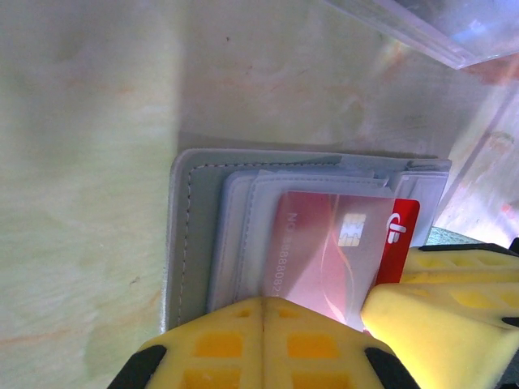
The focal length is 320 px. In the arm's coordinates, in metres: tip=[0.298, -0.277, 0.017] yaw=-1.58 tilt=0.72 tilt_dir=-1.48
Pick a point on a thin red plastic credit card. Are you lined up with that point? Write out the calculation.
Thin red plastic credit card: pixel (345, 247)
Spot straight below the gripper: (263, 293)
Error right in the picture ≈ 0.028 m
Error up in the picture ≈ 0.008 m
Picture right, in the arm's axes = (cos(yaw), sin(yaw)) = (cos(-1.58), sin(-1.58)) = (-0.009, -1.000)
Picture up, in the arm's axes = (-sin(yaw), cos(yaw)) = (1.000, -0.009)
Move = error right × picture right + error up × picture up = 0.028 × (-0.009, -1.000) + 0.008 × (1.000, -0.009) = (0.008, -0.028) m
Target = tip + move = (0.298, -0.277) + (0.008, -0.028) = (0.306, -0.305) m
Length of the move = √(0.008² + (-0.028)²) = 0.029 m
Lined up (within 0.02 m)? 0.029 ≥ 0.02, so no
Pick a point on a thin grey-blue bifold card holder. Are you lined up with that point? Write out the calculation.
Thin grey-blue bifold card holder: pixel (184, 235)
Spot straight below the gripper: (263, 293)
Error right in the picture ≈ -0.021 m
Error up in the picture ≈ 0.027 m
Picture right, in the arm's axes = (cos(yaw), sin(yaw)) = (cos(-1.58), sin(-1.58)) = (-0.009, -1.000)
Picture up, in the arm's axes = (-sin(yaw), cos(yaw)) = (1.000, -0.009)
Move = error right × picture right + error up × picture up = -0.021 × (-0.009, -1.000) + 0.027 × (1.000, -0.009) = (0.027, 0.021) m
Target = tip + move = (0.298, -0.277) + (0.027, 0.021) = (0.325, -0.256) m
Length of the move = √(0.027² + 0.021²) = 0.034 m
Lined up (within 0.02 m)? 0.034 ≥ 0.02, so no
